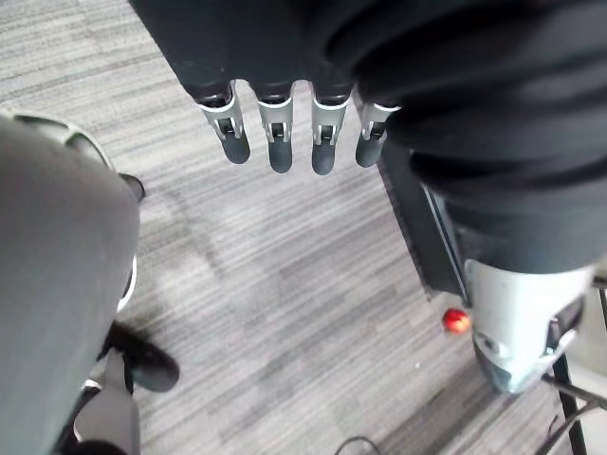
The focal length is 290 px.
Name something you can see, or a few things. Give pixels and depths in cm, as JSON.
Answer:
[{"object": "grey striped floor", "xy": [266, 284], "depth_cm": 61.8}]

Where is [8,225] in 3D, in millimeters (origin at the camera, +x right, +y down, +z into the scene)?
(-108, -4, 102)

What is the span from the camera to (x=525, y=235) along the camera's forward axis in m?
0.07

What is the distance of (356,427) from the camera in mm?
698

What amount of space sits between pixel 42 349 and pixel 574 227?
0.18 m

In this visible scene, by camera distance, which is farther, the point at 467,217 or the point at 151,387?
the point at 151,387

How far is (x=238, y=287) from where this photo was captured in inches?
23.47

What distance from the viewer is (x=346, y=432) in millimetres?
690

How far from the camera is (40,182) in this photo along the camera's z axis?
0.396ft

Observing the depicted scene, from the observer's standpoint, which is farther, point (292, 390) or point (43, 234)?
point (292, 390)

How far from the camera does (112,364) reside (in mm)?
447

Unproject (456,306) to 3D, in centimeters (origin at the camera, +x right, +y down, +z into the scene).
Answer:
(39.2, 19.5, 79.8)

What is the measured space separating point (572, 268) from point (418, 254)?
0.71 meters

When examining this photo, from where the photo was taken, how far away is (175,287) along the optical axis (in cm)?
55.4

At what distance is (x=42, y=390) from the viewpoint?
116 mm

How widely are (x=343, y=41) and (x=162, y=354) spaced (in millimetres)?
627

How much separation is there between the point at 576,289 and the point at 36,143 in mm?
214

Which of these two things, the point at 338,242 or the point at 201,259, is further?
the point at 338,242
